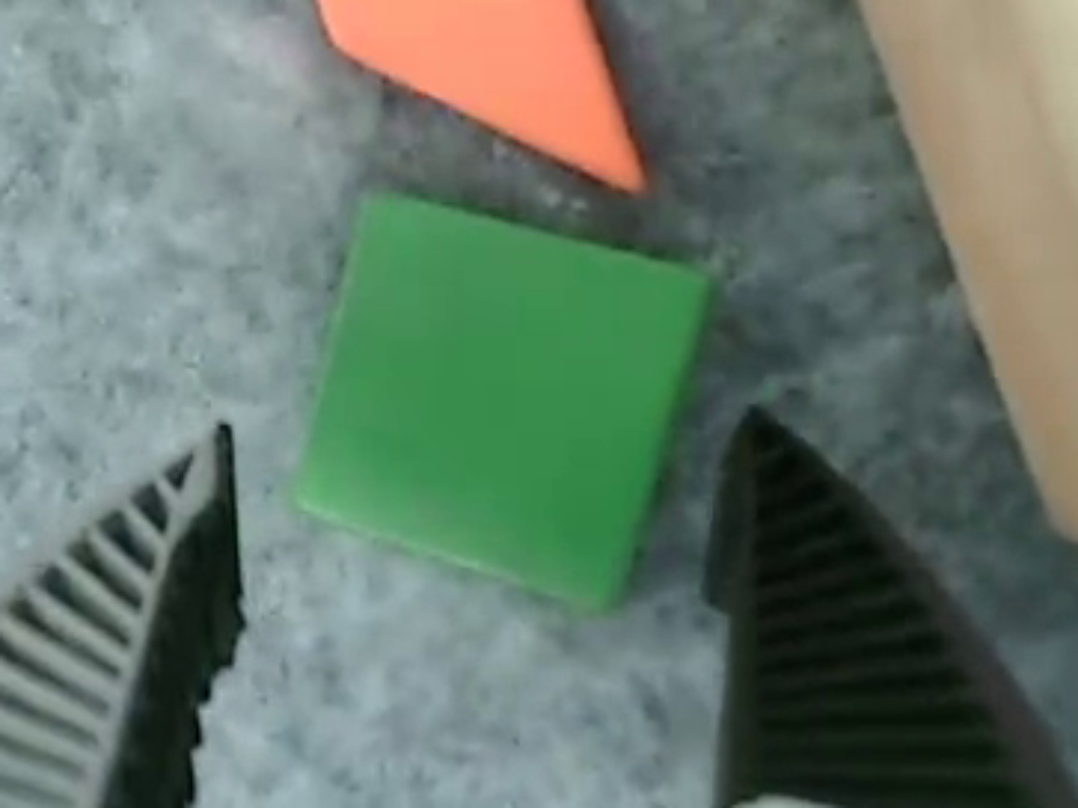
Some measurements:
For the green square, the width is 3 centimeters.
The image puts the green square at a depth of 13 centimeters.
